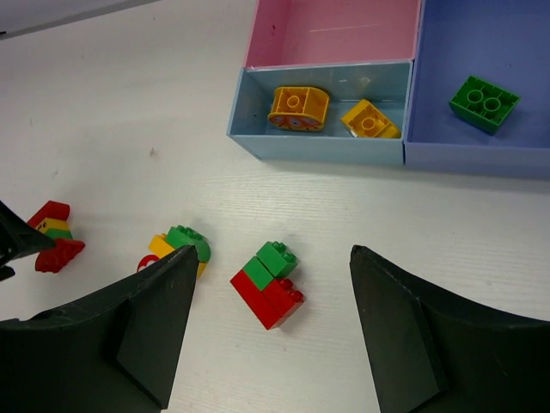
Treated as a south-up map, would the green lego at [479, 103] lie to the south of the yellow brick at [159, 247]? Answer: yes
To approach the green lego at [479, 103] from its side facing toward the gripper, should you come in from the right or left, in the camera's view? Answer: left
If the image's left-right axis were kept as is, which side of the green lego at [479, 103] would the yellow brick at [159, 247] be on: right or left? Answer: left
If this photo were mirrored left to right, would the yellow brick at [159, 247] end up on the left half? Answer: no
